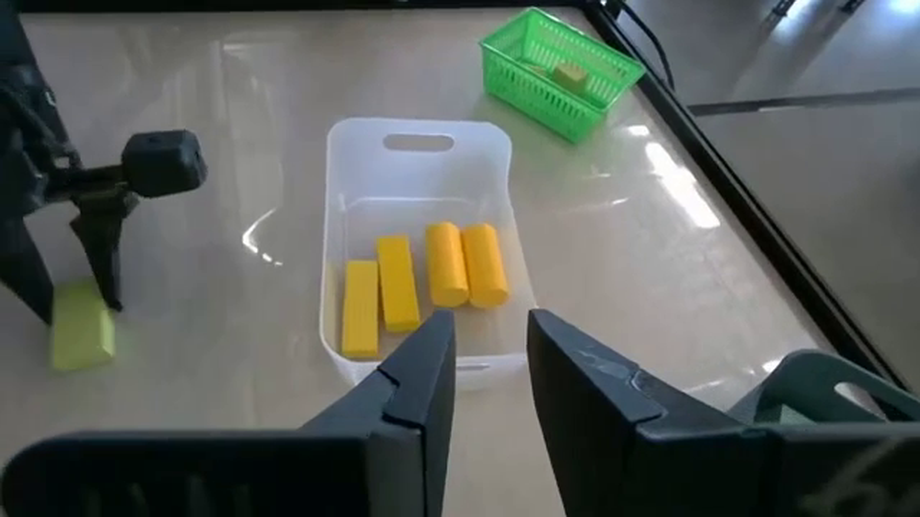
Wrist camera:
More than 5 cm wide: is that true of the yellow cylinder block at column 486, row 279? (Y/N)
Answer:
N
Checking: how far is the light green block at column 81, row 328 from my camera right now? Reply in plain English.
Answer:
In this image, the depth of the light green block at column 81, row 328 is roughly 29.5 cm.
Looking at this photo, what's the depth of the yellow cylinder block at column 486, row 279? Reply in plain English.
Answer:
The range from the camera to the yellow cylinder block at column 486, row 279 is 34.4 cm.
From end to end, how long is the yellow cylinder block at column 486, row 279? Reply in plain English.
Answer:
The longest visible dimension of the yellow cylinder block at column 486, row 279 is 6.6 cm.
